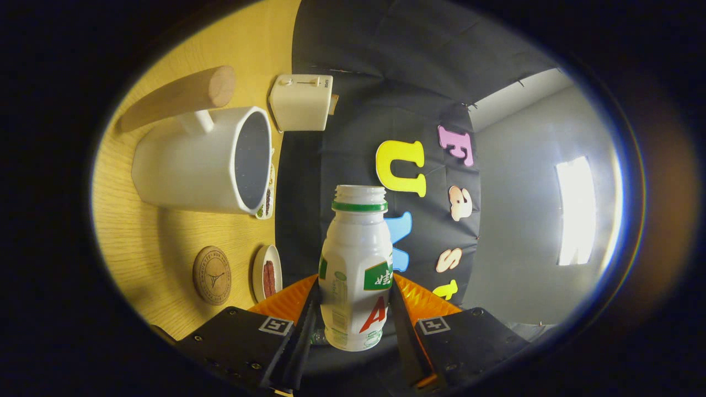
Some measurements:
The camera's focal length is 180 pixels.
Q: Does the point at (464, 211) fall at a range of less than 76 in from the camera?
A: yes
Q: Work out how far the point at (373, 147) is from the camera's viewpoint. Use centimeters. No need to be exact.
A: 92 cm
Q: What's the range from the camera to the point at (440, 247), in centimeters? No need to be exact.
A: 100 cm
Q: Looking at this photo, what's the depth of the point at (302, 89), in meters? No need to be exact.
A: 0.43 m
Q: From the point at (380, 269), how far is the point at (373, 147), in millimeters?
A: 912 mm
